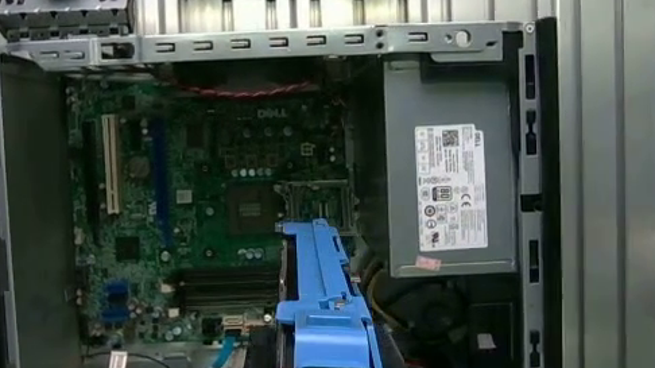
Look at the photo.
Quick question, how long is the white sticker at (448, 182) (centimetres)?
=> 7.7 cm
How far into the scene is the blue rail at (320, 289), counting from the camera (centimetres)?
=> 16.4 cm
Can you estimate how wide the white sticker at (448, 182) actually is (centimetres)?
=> 4.3 cm
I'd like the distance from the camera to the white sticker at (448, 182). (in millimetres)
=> 329 mm
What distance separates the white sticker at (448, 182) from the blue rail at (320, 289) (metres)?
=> 0.190 m
